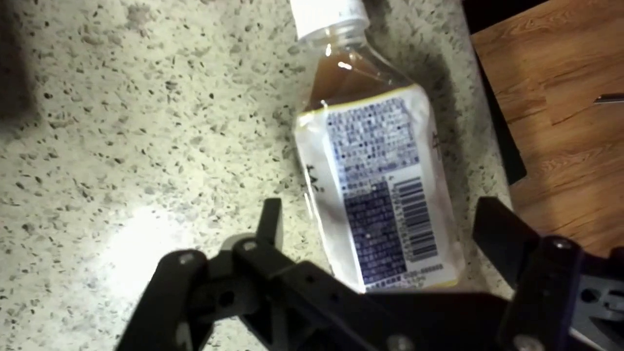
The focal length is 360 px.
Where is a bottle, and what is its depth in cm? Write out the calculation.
Position in the image: (364, 123)
Edges: (299, 157), (435, 129)
Size in pixels = √((435 − 299)² + (157 − 129)²) = 139 px
Actual size ≈ 5.9 cm
Distance = focal length × actual size ÷ size in pixels = 360 × 5.9 ÷ 139 = 15.3 cm
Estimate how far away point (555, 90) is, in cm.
130.8
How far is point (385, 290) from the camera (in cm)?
10.0
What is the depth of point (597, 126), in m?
1.345
